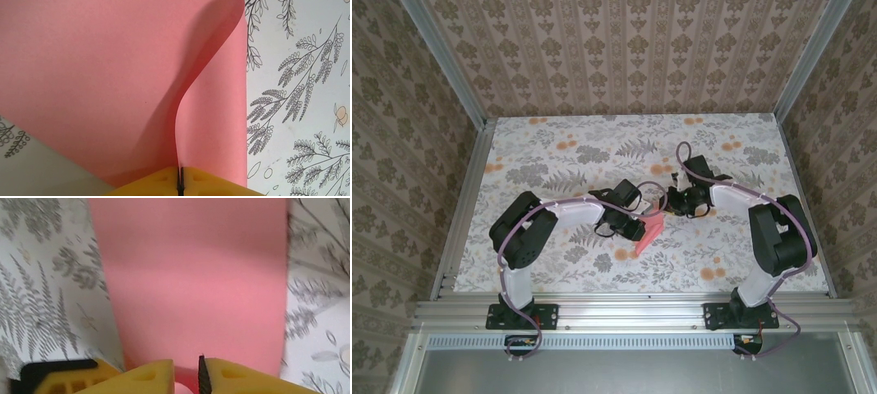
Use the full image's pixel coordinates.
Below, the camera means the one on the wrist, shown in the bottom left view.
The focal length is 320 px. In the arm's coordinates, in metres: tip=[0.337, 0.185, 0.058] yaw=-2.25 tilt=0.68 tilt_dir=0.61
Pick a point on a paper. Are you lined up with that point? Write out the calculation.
Paper: pixel (190, 275)
Spot straight below the gripper: (255, 316)
Error right in the picture ≈ -0.029 m
Error up in the picture ≈ 0.012 m
Picture right, in the arm's axes = (cos(yaw), sin(yaw)) = (cos(-2.25), sin(-2.25)) = (-0.628, -0.778)
Picture up, in the arm's axes = (-sin(yaw), cos(yaw)) = (0.778, -0.628)
Move = error right × picture right + error up × picture up = -0.029 × (-0.628, -0.778) + 0.012 × (0.778, -0.628) = (0.028, 0.015) m
Goal = tip + move = (0.337, 0.185) + (0.028, 0.015) = (0.365, 0.200) m
Length of the move = √(0.028² + 0.015²) = 0.032 m
Lined up (within 0.02 m)? 0.032 ≥ 0.02, so no
